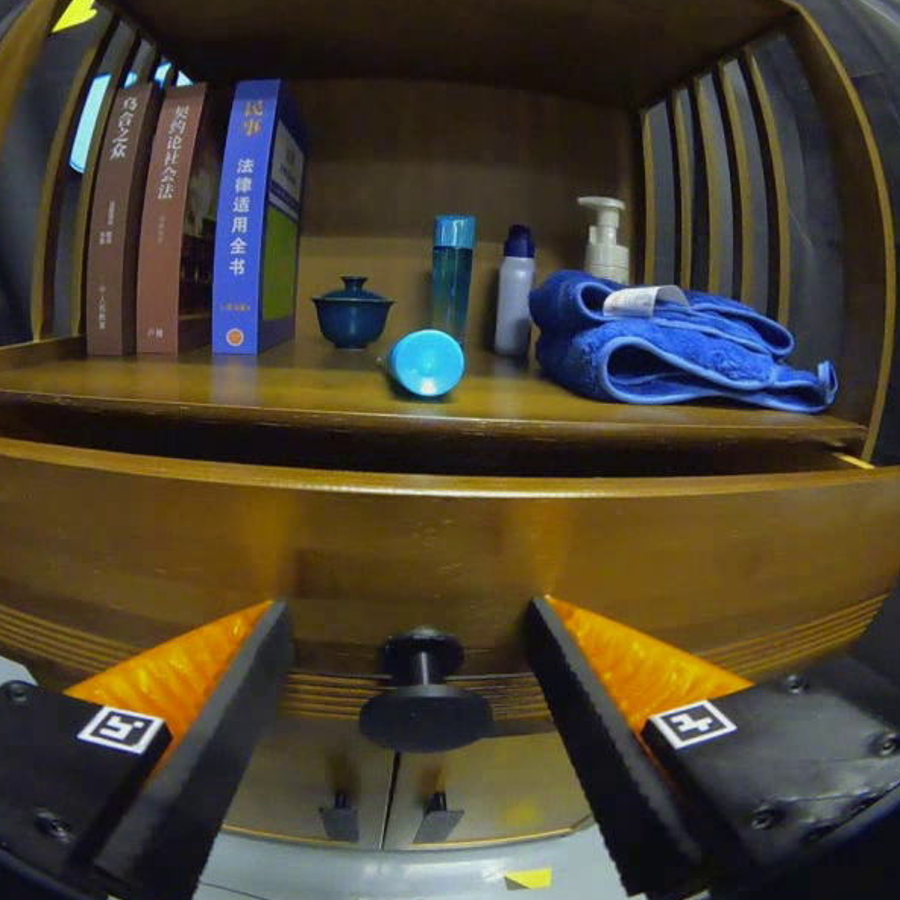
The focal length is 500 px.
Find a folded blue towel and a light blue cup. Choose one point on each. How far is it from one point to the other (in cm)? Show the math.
Folded blue towel: pixel (670, 345), depth: about 23.8 cm
Light blue cup: pixel (425, 363), depth: about 22.3 cm
Difference across the image: about 13.3 cm
Depth difference = 23.8 - 22.3 = 1.5 cm
Straight-line distance = sqrt(difference across the image^2 + depth difference^2) = sqrt(13.3^2 + 1.5^2) = 13.4 cm
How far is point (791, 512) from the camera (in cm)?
14.1
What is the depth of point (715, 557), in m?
0.143
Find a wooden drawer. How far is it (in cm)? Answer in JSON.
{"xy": [398, 536], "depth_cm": 13.5}
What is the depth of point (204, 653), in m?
0.105
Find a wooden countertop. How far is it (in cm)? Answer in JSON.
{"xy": [184, 395], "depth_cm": 20.7}
